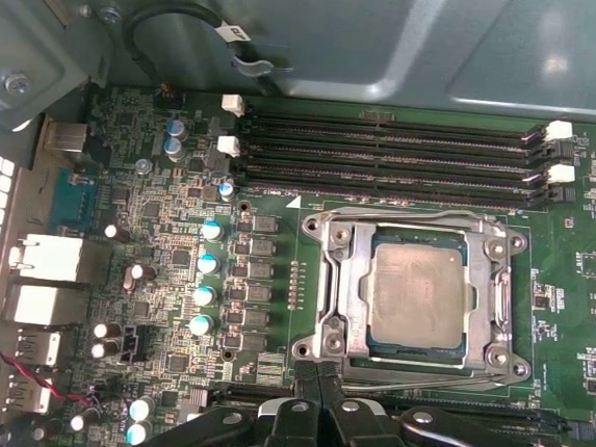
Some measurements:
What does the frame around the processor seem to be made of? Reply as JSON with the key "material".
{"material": "metal"}
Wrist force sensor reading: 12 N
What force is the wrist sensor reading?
12 N
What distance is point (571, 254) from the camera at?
That's 19.1 cm.
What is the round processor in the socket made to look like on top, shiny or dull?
The processor is square, not round; its top looks dull.
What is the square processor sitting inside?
A metal socket frame
